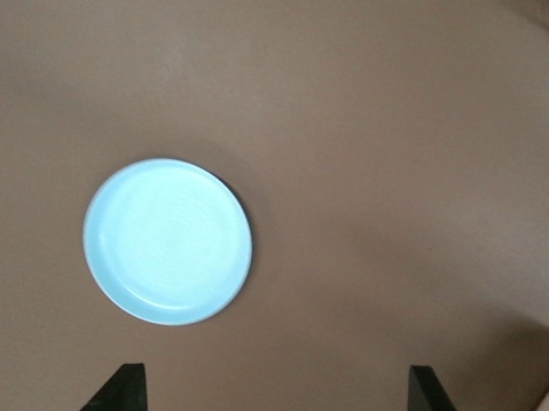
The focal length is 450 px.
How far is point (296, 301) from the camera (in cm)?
51.3
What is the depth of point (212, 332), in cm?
52.1
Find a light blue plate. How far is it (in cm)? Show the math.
Position in the image: (167, 243)
Opposite edges: (107, 181), (228, 302)
Size in pixels = √((228 − 107)² + (302 − 181)²) = 171 px
Actual size ≈ 18.9 cm
Distance from the camera = focal length × actual size ÷ size in pixels = 450 × 18.9 ÷ 171 = 49.7 cm
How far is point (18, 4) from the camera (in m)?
0.475
